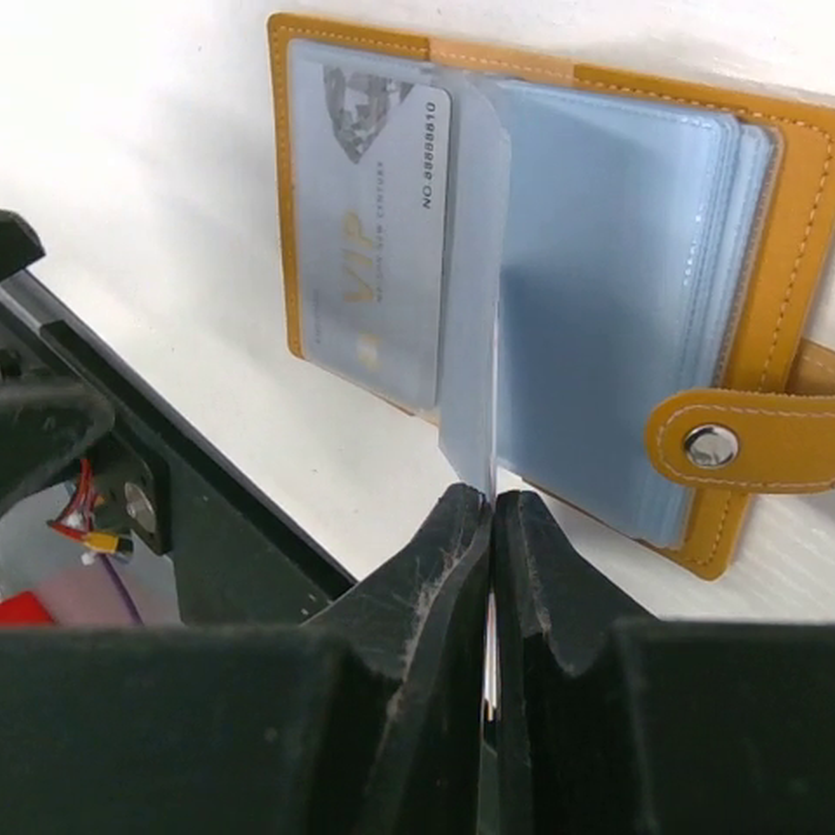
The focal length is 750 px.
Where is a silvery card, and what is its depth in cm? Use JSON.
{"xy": [371, 113], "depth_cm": 18.0}
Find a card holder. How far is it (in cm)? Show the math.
Pixel: (559, 218)
Edge pixels: (520, 474), (594, 66)
Apparent size = √((594 - 520)² + (474 - 66)²) = 415 px
Physical size ≈ 9.4 cm
Depth = focal length · physical size / apparent size = 750 · 9.4 / 415 = 17.0 cm
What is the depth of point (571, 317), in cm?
16.3
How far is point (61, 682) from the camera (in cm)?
3.2
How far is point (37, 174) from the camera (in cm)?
35.0
